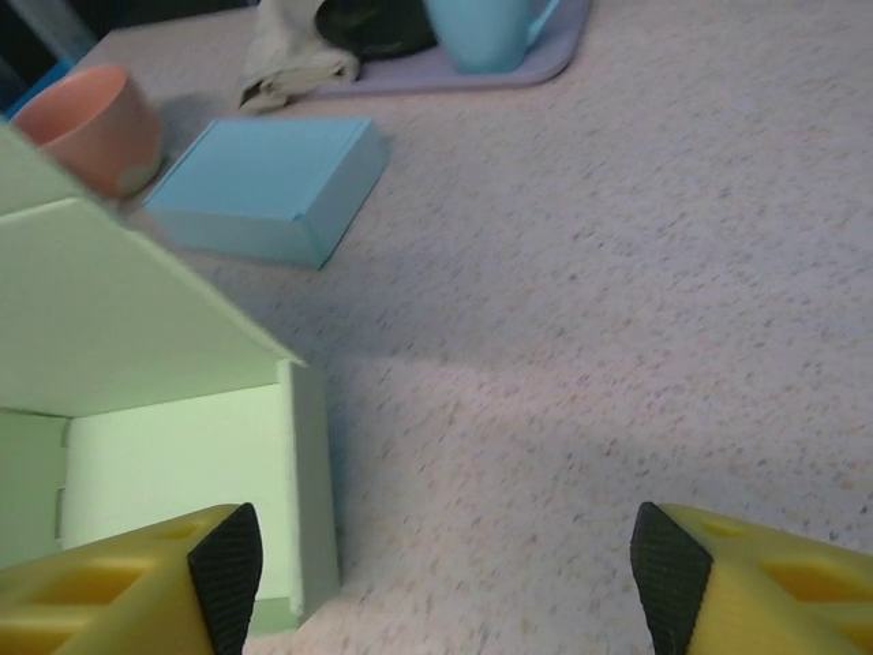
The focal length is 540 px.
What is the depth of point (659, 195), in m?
0.32
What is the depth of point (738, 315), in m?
0.26
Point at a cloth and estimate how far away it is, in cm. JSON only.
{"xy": [289, 60], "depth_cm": 49.7}
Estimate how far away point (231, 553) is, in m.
0.08
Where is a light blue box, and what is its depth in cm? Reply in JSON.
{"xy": [274, 190], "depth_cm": 35.5}
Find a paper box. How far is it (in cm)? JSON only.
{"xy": [153, 408], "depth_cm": 28.9}
